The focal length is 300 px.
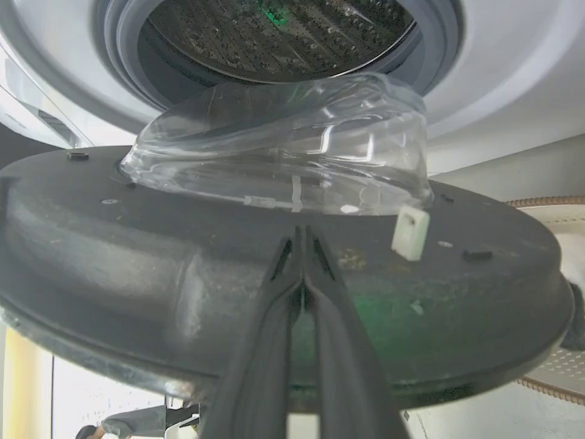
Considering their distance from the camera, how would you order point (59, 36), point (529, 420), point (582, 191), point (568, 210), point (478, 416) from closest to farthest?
point (59, 36), point (568, 210), point (582, 191), point (529, 420), point (478, 416)

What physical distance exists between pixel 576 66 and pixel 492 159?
28.2 centimetres

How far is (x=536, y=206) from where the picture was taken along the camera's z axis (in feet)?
1.24

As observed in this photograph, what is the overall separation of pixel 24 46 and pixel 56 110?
129 mm

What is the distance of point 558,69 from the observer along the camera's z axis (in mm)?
247

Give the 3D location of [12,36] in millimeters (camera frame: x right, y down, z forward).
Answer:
(-210, -137, 211)

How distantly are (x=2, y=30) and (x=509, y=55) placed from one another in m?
0.40

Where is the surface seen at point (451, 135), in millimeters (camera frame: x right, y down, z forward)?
(229, -121, 422)

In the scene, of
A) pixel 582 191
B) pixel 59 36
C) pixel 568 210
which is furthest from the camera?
pixel 582 191

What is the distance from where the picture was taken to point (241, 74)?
1.415 ft

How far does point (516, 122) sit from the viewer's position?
356mm

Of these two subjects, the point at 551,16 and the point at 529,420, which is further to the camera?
the point at 529,420

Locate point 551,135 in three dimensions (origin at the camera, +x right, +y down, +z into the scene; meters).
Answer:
(0.342, -0.111, 0.377)

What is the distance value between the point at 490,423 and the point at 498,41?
0.70 metres

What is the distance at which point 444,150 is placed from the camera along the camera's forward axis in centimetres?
48.7

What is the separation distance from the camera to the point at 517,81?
0.910ft

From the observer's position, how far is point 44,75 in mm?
257

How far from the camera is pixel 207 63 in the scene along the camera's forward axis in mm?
400

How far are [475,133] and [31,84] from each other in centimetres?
52.7

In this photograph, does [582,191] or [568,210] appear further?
[582,191]

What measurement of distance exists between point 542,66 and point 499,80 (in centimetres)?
3.7

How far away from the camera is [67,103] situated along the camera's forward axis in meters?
0.31

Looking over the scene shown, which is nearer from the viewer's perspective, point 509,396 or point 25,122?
point 25,122
